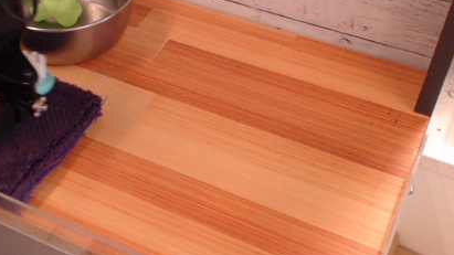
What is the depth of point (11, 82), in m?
0.410
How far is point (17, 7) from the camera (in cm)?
40.8
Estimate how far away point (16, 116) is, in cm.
44.2
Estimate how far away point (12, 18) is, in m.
0.409
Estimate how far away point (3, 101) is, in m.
0.411
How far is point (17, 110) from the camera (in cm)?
44.1
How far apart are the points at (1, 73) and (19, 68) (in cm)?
1.0
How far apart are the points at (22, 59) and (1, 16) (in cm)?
2.9
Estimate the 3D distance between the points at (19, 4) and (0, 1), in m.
0.017
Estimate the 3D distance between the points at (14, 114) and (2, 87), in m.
0.039
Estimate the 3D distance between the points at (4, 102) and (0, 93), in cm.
0.9
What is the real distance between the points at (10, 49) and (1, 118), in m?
0.045
